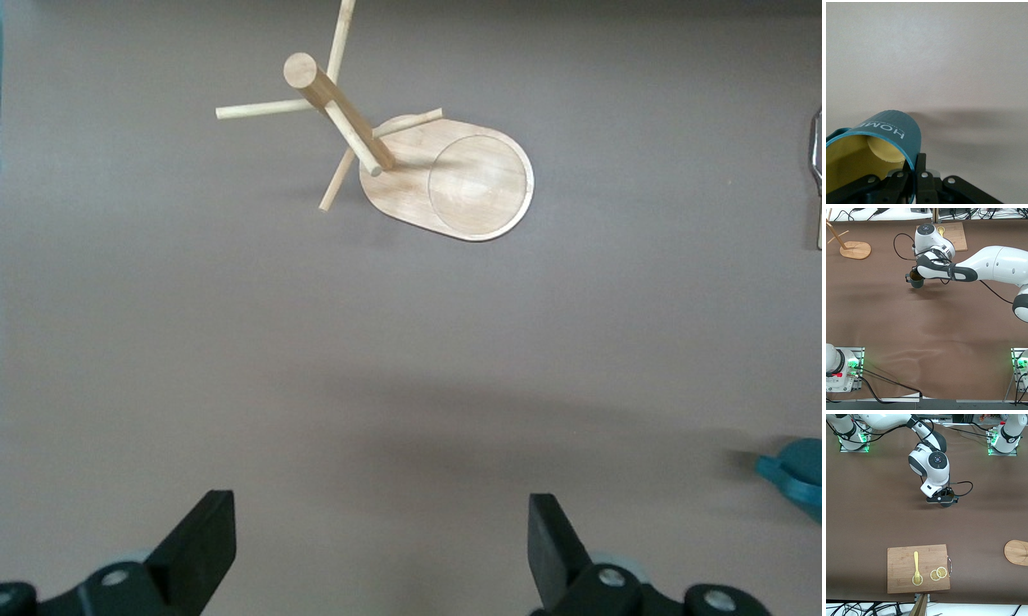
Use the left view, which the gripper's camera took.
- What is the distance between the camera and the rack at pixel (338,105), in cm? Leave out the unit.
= 38.8
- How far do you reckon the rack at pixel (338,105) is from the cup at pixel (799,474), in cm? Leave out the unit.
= 59.9
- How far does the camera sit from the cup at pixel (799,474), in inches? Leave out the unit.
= 21.0
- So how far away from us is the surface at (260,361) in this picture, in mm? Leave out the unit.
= 674
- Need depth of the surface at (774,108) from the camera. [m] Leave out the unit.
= 0.561
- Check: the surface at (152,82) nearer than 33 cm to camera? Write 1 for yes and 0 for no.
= 0
